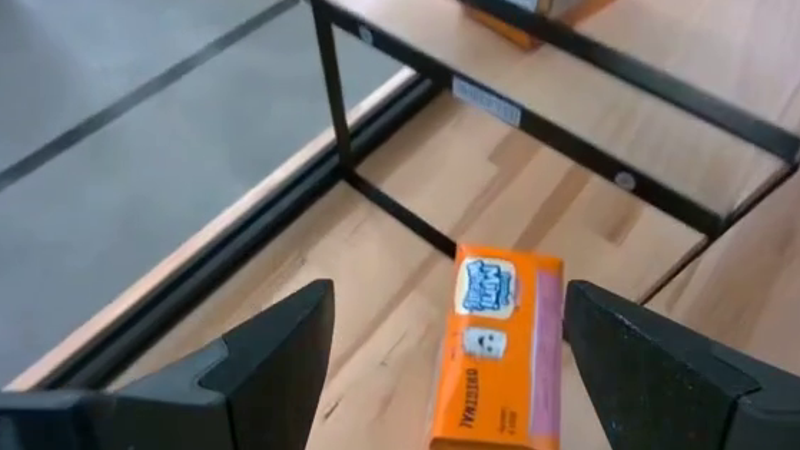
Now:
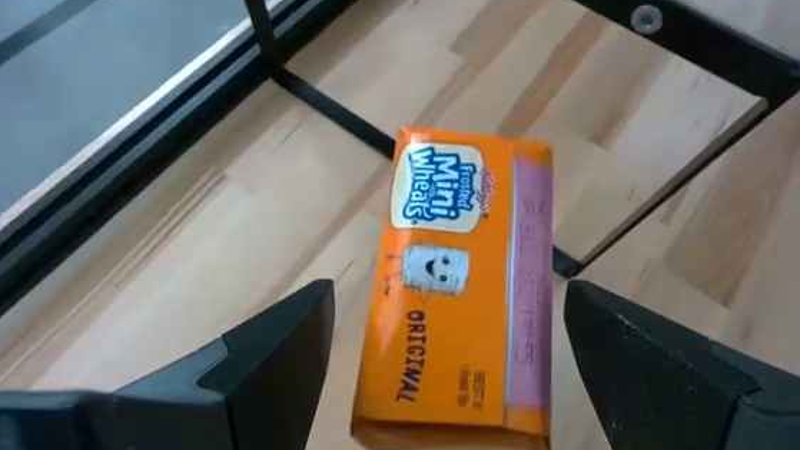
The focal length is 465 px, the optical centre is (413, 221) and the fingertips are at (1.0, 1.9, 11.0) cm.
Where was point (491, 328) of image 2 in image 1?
[521, 382]
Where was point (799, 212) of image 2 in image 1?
[788, 304]
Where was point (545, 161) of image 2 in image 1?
[558, 271]
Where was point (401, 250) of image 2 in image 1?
[462, 329]
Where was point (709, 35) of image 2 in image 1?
[666, 193]
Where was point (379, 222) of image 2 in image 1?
[431, 303]
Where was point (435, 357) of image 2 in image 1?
[484, 400]
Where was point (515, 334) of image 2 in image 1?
[537, 387]
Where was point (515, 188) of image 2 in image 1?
[537, 290]
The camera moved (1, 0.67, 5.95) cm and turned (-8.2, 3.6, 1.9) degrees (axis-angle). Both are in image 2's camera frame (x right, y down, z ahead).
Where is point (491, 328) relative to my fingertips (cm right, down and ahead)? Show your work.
Match in image 1: (521, 382)
Lens distortion: small
Without the rotation = (521, 382) rotated by (8.2, -3.6, -1.9) degrees = (491, 306)
Disparity in y = 306 - 328 = -22 px
Pixels from centre = 306 - 221 = 85 px
Depth = (focal length × move down - pixels from centre × move ahead) / disparity = (465 × 0.67 - 85 × 5.95) / (-22) = (311.55 - 505.75) / (-22) = -194.2 / (-22) = 8.8 cm
Right of the camera = (x - centre x) × depth / focal length = (491 - 413) × 8.8 / 465 = 1.5 cm
Down from the camera = (y - centre y) × depth / focal length = (328 - 221) × 8.8 / 465 = 2.0 cm
From the fingertips = (right, down, depth) - fingertips = (1.5, 2.0, 8.8) - (1.0, 1.9, 11.0) = (0.5, 0.1, -2.2) cm
Would the fingertips close on that exact spot? yes
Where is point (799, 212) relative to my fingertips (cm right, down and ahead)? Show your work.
Match in image 1: (788, 304)
Lens distortion: small
Without the rotation = (788, 304) rotated by (8.2, -3.6, -1.9) degrees = (739, 223)
Disparity in x = 739 - 799 = -60 px
Pixels from centre = 739 - 413 = 326 px
Depth = (focal length × move right - pixels from centre × move ahead) / disparity = (465 × 1 - 326 × 5.95) / (-60) = (465 - 1939.7) / (-60) = -1474.7 / (-60) = 24.6 cm
Right of the camera ≈ 20.7 cm
Down from the camera ≈ -0.5 cm
From the fingertips = (right, down, depth) - fingertips = (20.7, -0.5, 24.6) - (1.0, 1.9, 11.0) = (19.7, -2.4, 13.6) cm
Would the fingertips close on that exact spot? no
